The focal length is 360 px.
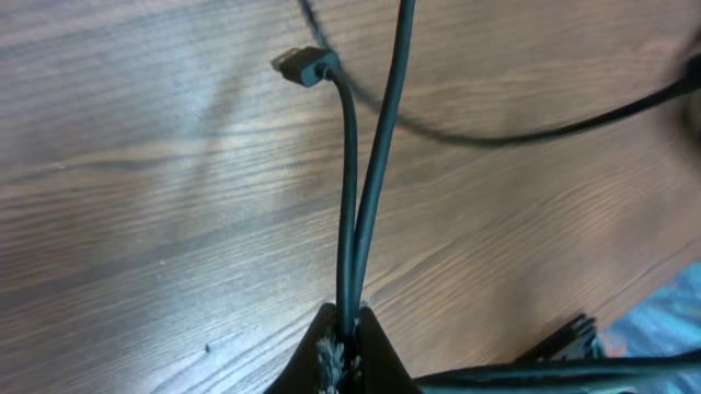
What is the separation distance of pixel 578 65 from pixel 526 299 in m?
0.31

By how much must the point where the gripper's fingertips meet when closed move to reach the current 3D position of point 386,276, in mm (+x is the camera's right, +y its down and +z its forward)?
(35, 44, 257)

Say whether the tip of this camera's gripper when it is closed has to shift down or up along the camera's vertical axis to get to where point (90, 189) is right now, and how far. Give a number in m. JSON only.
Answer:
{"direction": "up", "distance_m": 0.039}

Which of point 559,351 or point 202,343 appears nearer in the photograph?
point 202,343

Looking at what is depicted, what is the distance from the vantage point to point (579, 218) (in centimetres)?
49.5

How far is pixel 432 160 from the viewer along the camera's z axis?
0.36 meters

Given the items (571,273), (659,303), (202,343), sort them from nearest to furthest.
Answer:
(202,343), (571,273), (659,303)

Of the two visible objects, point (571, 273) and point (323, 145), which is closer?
point (323, 145)

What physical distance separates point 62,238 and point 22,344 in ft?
0.24

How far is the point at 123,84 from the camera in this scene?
0.23m

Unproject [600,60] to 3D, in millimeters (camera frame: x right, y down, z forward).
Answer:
(328, -181, 464)

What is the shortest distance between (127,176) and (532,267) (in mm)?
459

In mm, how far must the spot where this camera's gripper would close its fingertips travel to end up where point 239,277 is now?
211

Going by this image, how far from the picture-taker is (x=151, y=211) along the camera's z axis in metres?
0.25

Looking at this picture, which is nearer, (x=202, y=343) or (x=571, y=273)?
(x=202, y=343)

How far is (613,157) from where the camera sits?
1.679ft

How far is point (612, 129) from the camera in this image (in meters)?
0.50

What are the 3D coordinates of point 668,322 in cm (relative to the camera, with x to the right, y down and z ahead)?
(74.1, 29.1, 82.3)

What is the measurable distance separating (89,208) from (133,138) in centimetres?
5.4

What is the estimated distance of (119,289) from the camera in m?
0.25

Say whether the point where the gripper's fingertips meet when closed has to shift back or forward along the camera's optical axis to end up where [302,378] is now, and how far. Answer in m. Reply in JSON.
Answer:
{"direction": "back", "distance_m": 0.037}

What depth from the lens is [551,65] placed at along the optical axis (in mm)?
420

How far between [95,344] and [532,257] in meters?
0.46

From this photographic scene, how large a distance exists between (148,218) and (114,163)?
0.139 feet

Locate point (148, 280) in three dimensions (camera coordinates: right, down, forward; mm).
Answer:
(-146, 60, 254)

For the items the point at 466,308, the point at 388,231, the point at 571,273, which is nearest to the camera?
the point at 388,231

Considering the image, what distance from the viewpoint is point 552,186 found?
455 millimetres
